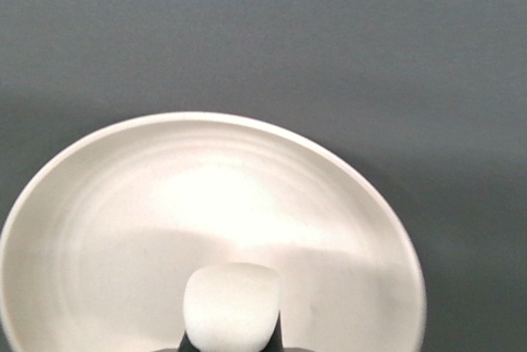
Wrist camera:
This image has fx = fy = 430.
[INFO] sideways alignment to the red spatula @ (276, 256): Not in this picture.
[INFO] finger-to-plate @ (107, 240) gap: 83mm.
